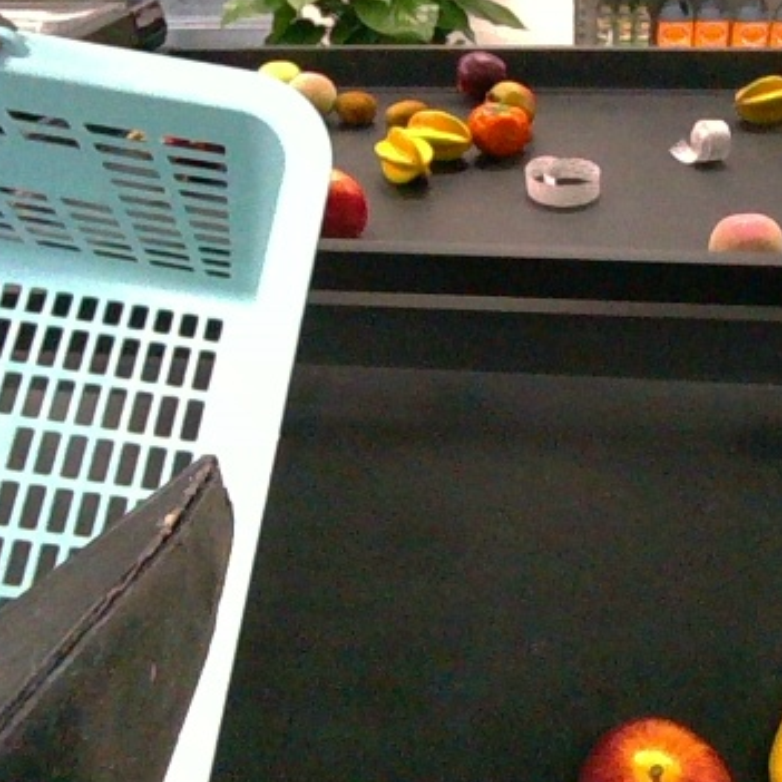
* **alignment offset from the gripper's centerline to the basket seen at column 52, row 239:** Left by 22.6 cm, down by 12.7 cm.
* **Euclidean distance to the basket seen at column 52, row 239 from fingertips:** 39.7 cm.
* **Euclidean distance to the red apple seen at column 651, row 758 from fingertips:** 41.5 cm.
